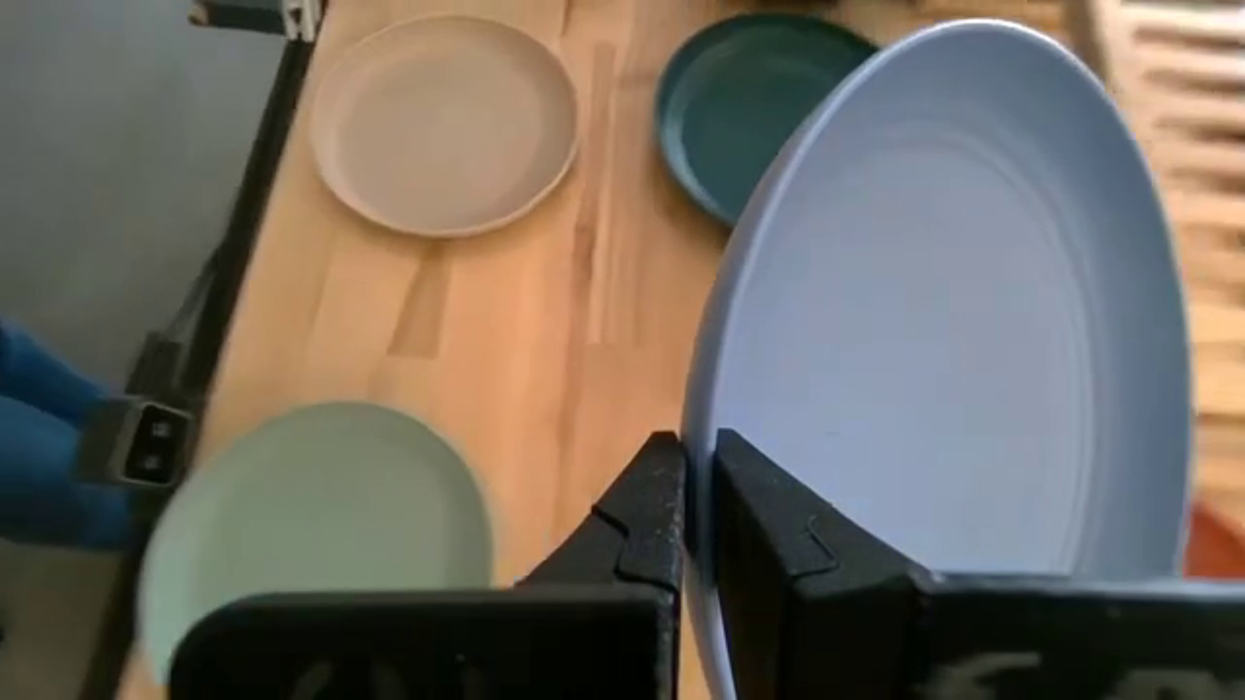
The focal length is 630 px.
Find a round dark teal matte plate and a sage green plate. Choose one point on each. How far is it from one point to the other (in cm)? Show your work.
Round dark teal matte plate: at (753, 70), depth: about 48.1 cm
Sage green plate: at (335, 506), depth: about 37.0 cm
Gap across the image: about 40.7 cm
Depth gap = 48.1 - 37.0 = 11.1 cm
Distance = sqrt(gap across the image^2 + depth gap^2) = sqrt(40.7^2 + 11.1^2) = 42.2 cm
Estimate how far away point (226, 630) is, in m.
0.034
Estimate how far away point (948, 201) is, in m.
0.154
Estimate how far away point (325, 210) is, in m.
0.437
